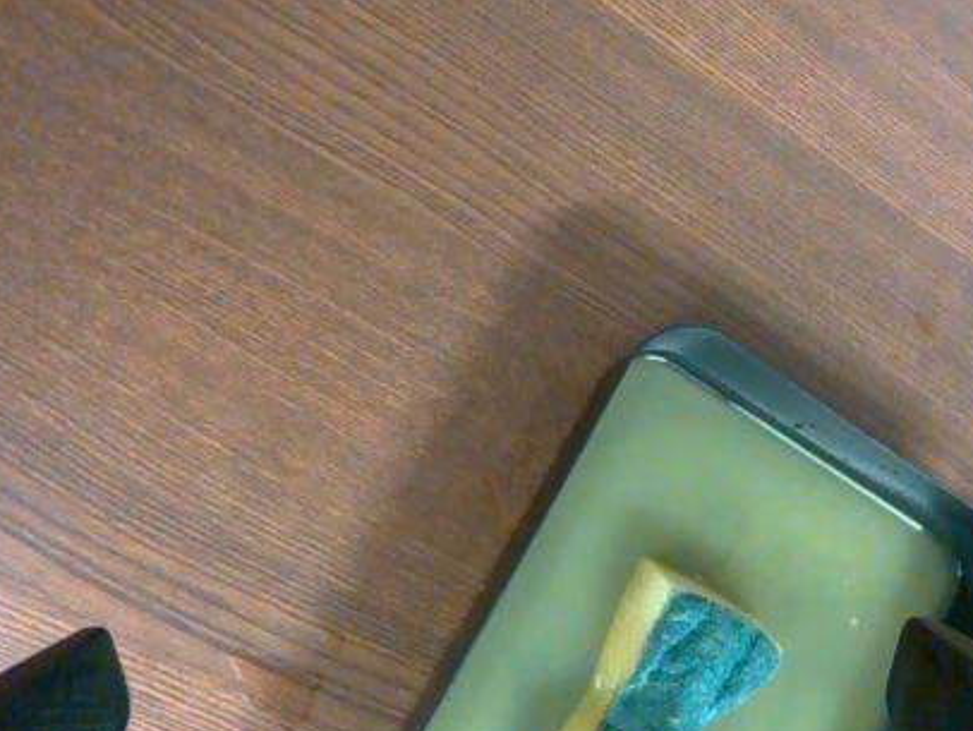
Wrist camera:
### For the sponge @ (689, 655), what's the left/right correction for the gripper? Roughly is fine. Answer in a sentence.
The lateral move that lines the hand up with the sponge @ (689, 655) is 6 cm to the right.

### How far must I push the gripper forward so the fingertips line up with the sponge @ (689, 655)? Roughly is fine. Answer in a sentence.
Looking down the gripper's axis, the fingertips are behind the sponge @ (689, 655) by 13 cm.

